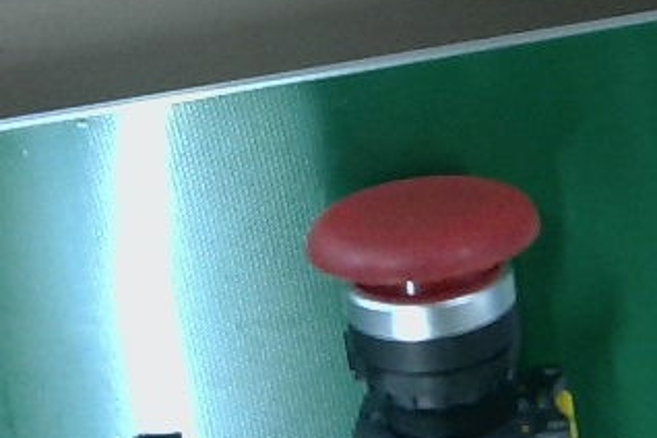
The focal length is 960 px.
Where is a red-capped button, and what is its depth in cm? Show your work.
Location: (430, 236)
Opposite edges: (308, 237), (536, 237)
Size in pixels = 536 − 308 = 228 px
True size ≈ 4.0 cm
Depth = focal length × true size ÷ size in pixels = 960 × 4.0 ÷ 228 = 16.8 cm
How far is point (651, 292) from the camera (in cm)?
18.2
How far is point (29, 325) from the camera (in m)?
0.20
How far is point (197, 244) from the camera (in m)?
0.19
